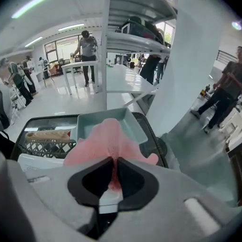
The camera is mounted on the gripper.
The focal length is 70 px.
Q: Is the tray at (x=87, y=128) more remote from the camera than the point at (x=72, y=96)? Return JSON.
A: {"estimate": false}
Q: Seen from the camera, which is farther off, the point at (x=100, y=119) or the cloth at (x=106, y=139)? Return JSON.
A: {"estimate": "point at (x=100, y=119)"}
Q: Estimate depth: the point at (x=80, y=102). Report lengths in m. A rough figure will do. Return JSON.
A: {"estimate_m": 1.47}
Q: how far away is the point at (x=53, y=86) from the camera in this shot
Report lengths in m. A rough figure will do. Return JSON.
A: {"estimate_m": 2.05}
Q: Give me the direct distance from the cloth at (x=106, y=139) to the tray at (x=87, y=128). Report lengths in m. A rough figure will do. Return JSON.
A: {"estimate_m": 0.16}
